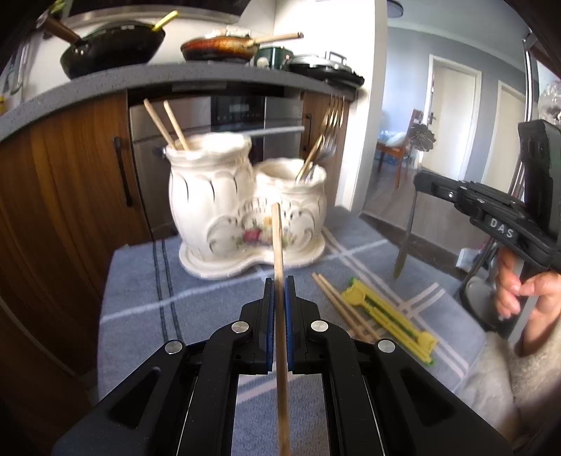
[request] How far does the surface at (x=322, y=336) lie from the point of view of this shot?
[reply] Looks like 0.073 meters.
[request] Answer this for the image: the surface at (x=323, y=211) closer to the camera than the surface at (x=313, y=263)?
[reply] yep
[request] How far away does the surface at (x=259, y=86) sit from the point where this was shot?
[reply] Around 0.595 meters.
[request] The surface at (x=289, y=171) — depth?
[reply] That's 0.257 meters.
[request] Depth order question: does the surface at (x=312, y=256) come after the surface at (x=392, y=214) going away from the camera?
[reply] nope
